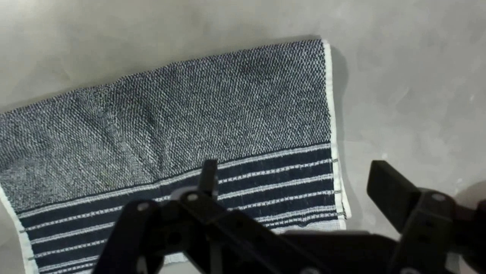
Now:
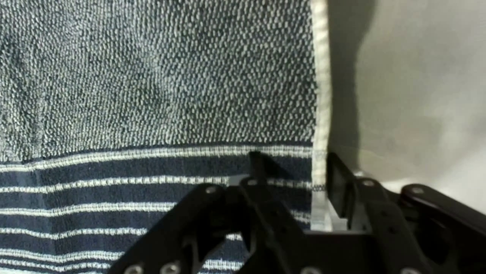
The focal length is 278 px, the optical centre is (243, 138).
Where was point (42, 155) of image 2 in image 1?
[169, 175]
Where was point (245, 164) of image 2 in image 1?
[297, 158]
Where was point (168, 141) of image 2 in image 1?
[254, 153]
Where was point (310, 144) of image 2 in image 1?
[329, 142]
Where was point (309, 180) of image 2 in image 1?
[330, 158]
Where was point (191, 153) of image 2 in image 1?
[266, 157]
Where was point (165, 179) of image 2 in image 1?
[251, 174]
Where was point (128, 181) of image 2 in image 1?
[227, 180]
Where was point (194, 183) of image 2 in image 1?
[269, 173]
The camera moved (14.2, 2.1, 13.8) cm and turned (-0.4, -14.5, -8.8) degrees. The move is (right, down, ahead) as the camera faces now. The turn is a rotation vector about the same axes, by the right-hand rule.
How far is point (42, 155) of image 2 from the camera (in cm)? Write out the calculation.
Same point in image 1: (169, 175)
Lens distortion: small
Corrected for the turn = (169, 175) rotated by (0.4, 14.5, 8.8) degrees = (236, 166)
Parallax in x = 236 - 42 = 194 px
Pixels from centre = 236 - 243 = -7 px
Depth = (focal length * move right - pixels from centre * move ahead) / parallax = (278 * 14.2 - (-7) * 13.8) / 194 = (3947.6 - (-96.6)) / 194 = 4044.2 / 194 = 20.8 cm
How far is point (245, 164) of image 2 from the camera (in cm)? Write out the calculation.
Same point in image 1: (297, 158)
Lens distortion: small
Corrected for the turn = (297, 158) rotated by (0.4, 14.5, 8.8) degrees = (371, 172)
Parallax in x = 371 - 245 = 126 px
Pixels from centre = 371 - 243 = 128 px
Depth = (focal length * move right - pixels from centre * move ahead) / parallax = (278 * 14.2 - 128 * 13.8) / 126 = (3947.6 - 1766.4) / 126 = 2181.2 / 126 = 17.3 cm
